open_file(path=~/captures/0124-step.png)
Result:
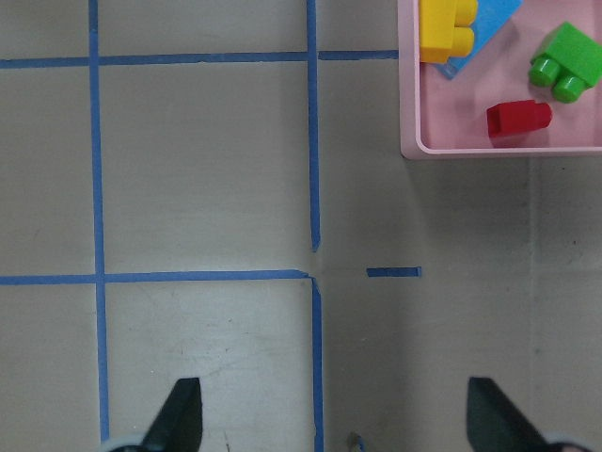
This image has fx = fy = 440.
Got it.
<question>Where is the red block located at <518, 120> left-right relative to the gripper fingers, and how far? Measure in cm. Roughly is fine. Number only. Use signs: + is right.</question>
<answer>+20</answer>
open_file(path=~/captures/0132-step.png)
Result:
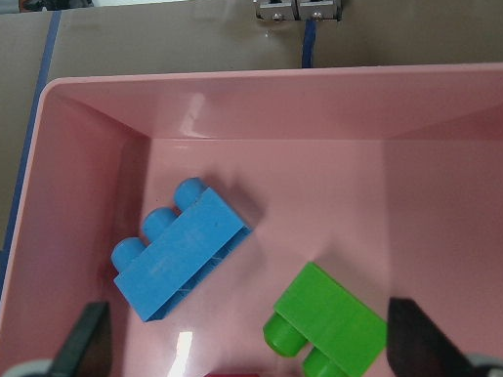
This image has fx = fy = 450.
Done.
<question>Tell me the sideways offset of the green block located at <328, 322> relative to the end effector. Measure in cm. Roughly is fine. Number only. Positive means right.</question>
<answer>+6</answer>
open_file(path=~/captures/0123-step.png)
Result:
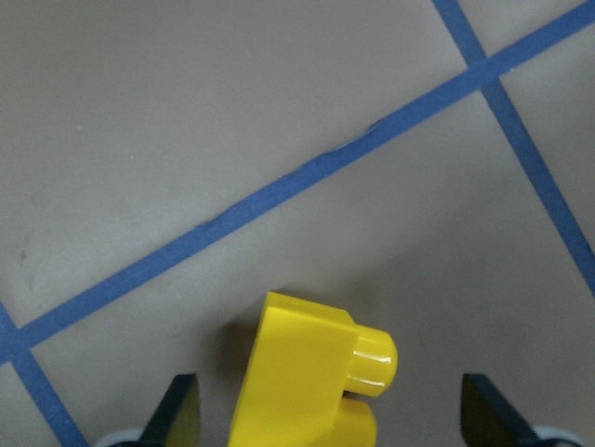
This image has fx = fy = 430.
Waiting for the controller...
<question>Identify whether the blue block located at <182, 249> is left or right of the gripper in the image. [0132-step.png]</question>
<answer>left</answer>
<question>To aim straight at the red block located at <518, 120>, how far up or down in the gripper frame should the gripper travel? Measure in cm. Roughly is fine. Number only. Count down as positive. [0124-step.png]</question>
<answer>-13</answer>
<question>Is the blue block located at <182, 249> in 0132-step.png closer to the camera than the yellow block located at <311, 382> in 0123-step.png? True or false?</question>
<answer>False.</answer>
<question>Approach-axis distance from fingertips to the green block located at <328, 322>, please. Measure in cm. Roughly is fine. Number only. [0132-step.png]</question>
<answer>11</answer>
